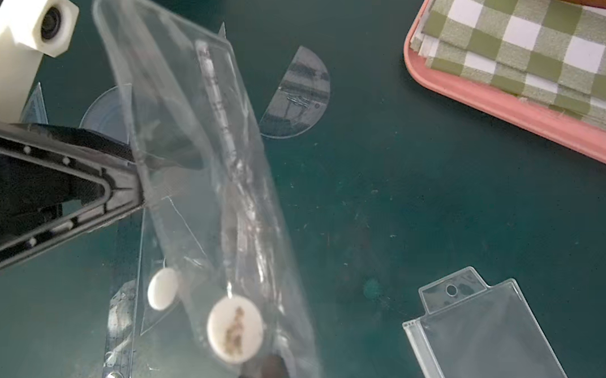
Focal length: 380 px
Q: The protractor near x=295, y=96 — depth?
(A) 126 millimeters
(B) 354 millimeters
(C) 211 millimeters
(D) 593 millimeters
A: B
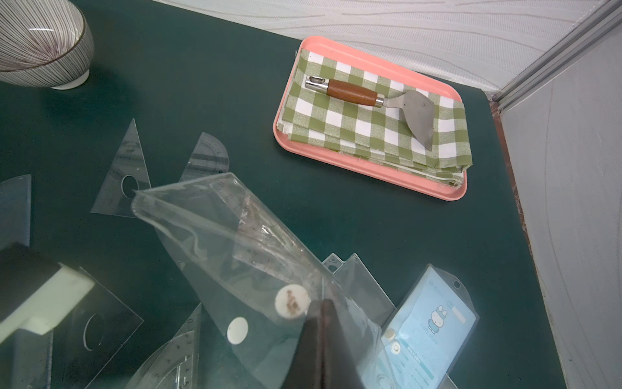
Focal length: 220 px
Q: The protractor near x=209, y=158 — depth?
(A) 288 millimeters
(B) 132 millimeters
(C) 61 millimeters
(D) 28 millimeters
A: A
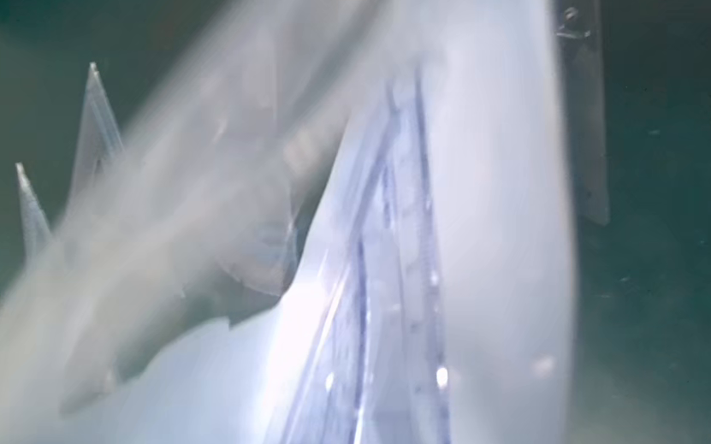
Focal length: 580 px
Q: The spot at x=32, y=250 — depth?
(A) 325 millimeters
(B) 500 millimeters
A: A
